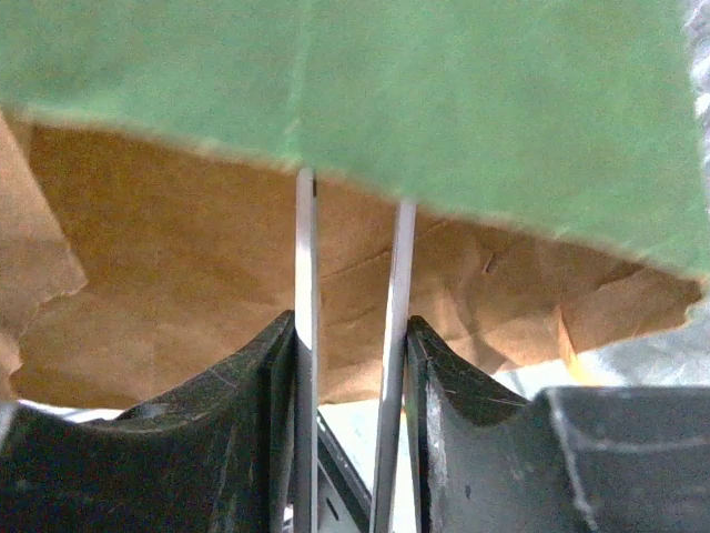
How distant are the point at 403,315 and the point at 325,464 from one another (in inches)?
8.35

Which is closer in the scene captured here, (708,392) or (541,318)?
(708,392)

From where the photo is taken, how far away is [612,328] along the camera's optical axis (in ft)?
0.475

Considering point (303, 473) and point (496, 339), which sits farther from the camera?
point (496, 339)

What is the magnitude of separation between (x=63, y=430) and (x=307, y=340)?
8.6cm

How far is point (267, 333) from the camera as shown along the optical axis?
0.410 ft

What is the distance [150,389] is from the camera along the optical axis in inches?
6.76

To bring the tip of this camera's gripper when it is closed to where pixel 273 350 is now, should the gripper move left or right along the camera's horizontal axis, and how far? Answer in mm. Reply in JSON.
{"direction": "left", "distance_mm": 19}

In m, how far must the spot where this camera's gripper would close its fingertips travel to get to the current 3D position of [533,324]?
0.066

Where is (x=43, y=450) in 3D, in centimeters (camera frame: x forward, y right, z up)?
(3.9, -2.5, -1.5)

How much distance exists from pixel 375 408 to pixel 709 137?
0.198m

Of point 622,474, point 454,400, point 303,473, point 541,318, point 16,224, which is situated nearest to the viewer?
point 622,474

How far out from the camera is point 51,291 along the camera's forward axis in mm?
110

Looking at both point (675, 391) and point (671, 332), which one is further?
point (671, 332)

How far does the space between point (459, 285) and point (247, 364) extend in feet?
0.341

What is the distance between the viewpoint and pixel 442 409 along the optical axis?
7.5 cm

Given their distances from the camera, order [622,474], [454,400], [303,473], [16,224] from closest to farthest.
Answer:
[622,474]
[454,400]
[16,224]
[303,473]

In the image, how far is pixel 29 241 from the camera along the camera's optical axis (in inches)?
4.10

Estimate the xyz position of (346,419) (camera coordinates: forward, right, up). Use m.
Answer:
(0.292, -0.005, -0.092)

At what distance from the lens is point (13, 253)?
104 millimetres

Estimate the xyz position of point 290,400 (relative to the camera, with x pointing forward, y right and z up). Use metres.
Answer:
(0.125, -0.017, -0.034)

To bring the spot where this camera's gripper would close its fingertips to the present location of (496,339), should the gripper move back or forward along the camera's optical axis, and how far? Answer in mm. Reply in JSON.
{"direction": "forward", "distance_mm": 30}

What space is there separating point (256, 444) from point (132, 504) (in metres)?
0.041

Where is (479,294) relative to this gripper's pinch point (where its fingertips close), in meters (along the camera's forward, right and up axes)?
(0.030, 0.047, 0.007)

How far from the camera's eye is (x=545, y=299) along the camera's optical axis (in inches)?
6.41

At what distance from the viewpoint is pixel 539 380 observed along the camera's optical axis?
17.4 centimetres

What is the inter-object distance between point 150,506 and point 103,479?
1.1 centimetres
